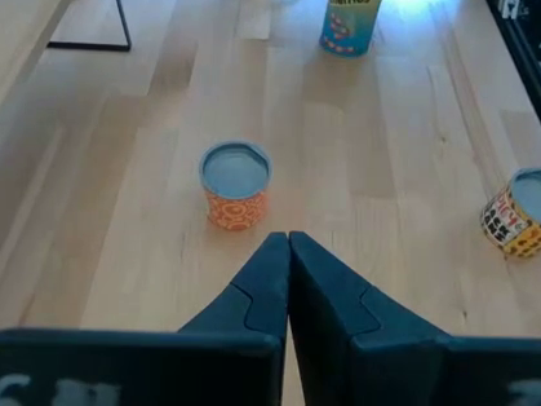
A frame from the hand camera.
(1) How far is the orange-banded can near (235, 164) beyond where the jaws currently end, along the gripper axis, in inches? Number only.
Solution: 10.7
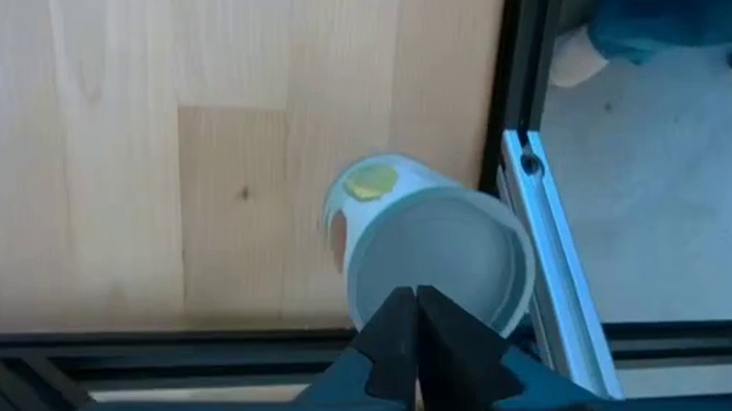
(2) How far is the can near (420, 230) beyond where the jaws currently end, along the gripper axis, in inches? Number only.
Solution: 2.0
